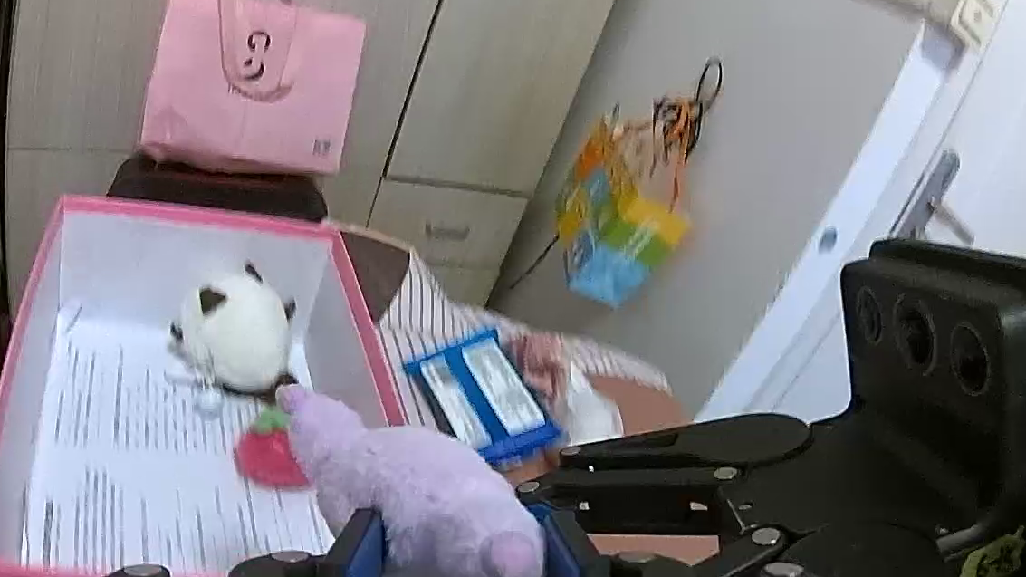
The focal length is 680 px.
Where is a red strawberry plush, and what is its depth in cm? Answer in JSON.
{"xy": [267, 454], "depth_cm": 40.0}
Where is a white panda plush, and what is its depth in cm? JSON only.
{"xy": [235, 331], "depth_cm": 43.2}
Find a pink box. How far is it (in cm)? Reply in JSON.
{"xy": [4, 390], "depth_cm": 26.4}
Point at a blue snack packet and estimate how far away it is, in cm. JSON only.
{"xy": [481, 400], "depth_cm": 52.1}
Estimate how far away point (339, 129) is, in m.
0.988
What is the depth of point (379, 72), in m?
1.099
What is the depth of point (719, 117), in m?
0.958
